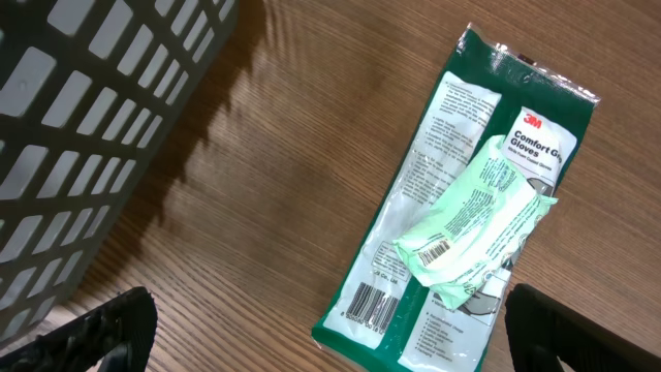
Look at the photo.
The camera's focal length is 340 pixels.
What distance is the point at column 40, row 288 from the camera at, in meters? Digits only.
0.229

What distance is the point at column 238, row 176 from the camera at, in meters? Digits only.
0.288

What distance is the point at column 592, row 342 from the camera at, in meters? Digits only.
0.065

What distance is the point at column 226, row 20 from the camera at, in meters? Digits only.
0.264

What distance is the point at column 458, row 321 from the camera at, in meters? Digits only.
0.274

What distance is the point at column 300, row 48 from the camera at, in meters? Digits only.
0.296

